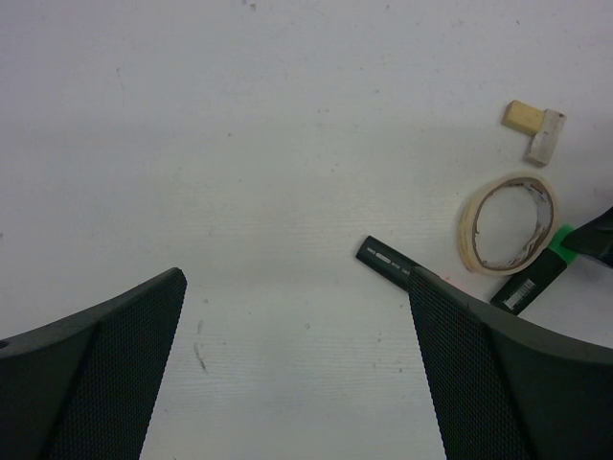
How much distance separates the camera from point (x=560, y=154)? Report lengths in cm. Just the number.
35.9
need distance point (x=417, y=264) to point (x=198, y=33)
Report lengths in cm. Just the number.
30.2
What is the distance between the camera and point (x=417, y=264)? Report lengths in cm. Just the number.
33.0
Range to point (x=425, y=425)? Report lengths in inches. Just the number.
12.8
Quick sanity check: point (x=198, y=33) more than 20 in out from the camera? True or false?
False
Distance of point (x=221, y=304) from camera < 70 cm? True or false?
True
